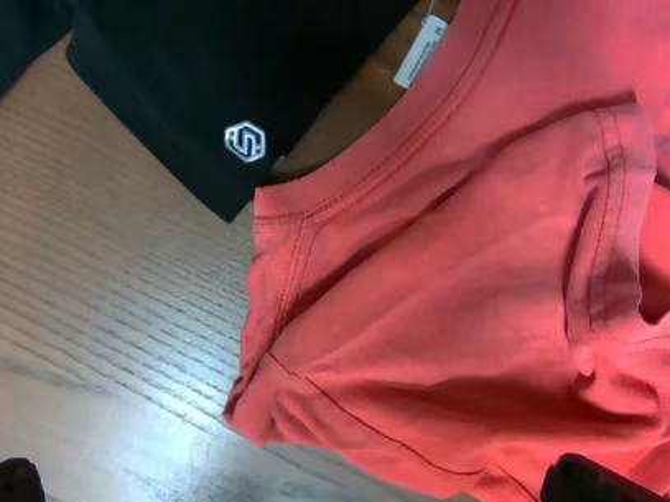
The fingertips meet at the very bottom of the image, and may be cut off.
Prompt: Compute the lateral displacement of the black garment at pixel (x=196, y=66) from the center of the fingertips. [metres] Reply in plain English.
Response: The left-right offset of the black garment at pixel (x=196, y=66) with respect to the end effector is 0.041 metres left.

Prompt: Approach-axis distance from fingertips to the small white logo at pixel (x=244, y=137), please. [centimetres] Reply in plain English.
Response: The forward distance from the fingertips along the gripper's pointing direction to the small white logo at pixel (x=244, y=137) is 17.0 centimetres.

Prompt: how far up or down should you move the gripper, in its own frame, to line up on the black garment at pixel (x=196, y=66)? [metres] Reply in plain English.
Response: For the arm to point straight at the black garment at pixel (x=196, y=66), its up/down shift in the gripper's own frame is 0.060 metres up.

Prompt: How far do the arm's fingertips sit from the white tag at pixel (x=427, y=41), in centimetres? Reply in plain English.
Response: Straight-line range from the fingertips to the white tag at pixel (x=427, y=41): 21.1 centimetres.

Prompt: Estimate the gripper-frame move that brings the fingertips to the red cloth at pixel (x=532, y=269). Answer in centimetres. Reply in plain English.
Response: The TCP reaches the red cloth at pixel (x=532, y=269) after a tool-frame translation of 10.9 centimetres right, 2.4 centimetres down and 15.4 centimetres forward.

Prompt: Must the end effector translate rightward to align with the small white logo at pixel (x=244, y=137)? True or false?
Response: false

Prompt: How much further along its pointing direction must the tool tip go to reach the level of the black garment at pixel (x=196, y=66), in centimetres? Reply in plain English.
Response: The black garment at pixel (x=196, y=66) lies ahead of the gripper tips, along the gripper axis, by 17.6 centimetres.

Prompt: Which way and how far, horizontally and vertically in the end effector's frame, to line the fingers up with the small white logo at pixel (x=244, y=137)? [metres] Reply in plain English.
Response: The in-plane displacement from the gripper axis to the small white logo at pixel (x=244, y=137) amounts to 0.021 metres left and 0.032 metres up.

